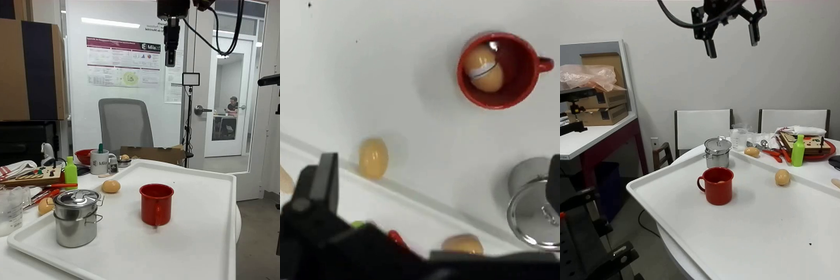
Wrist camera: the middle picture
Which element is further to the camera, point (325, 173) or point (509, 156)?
point (509, 156)

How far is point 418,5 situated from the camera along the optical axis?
522 millimetres

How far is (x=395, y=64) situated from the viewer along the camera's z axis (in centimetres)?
55.3

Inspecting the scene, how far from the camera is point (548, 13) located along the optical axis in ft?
1.689

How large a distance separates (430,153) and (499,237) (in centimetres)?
16.5

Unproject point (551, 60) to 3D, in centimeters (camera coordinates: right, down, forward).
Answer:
(15.8, -9.8, 49.4)

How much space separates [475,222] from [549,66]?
0.864ft

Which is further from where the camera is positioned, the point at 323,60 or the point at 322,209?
the point at 323,60

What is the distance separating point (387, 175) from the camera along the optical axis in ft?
2.036

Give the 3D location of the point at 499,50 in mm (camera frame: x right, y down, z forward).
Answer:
(99, -113, 500)

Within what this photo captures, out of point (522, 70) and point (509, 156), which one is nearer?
point (522, 70)

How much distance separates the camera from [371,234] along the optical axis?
3.79 inches

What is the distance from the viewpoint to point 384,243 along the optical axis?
93mm

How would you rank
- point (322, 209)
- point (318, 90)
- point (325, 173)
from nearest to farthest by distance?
point (322, 209)
point (325, 173)
point (318, 90)

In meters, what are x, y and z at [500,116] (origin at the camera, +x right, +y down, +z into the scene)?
(0.112, -0.033, 0.567)

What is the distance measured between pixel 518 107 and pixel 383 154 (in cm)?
20.2

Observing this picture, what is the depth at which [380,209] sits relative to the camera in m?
0.648

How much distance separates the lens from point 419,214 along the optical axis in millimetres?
642

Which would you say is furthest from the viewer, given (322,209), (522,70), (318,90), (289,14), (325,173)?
(318,90)

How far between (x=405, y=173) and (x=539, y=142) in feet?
0.663

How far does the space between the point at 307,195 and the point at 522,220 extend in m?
0.422

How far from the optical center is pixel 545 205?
492 mm

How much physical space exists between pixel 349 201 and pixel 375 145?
5.29 inches
